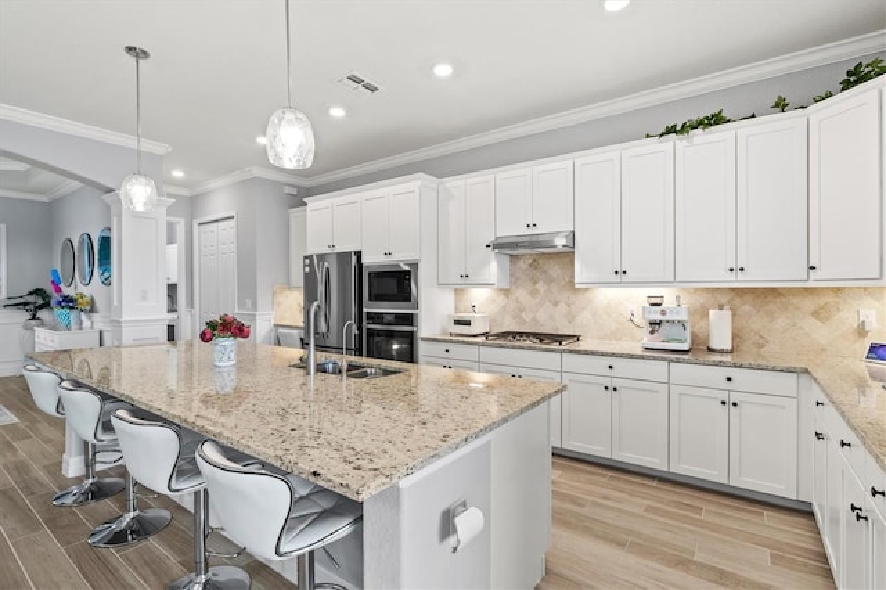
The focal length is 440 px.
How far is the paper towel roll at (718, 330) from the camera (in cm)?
307.0
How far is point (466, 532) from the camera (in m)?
1.318
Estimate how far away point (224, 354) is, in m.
2.639
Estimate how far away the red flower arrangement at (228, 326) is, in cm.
265.0
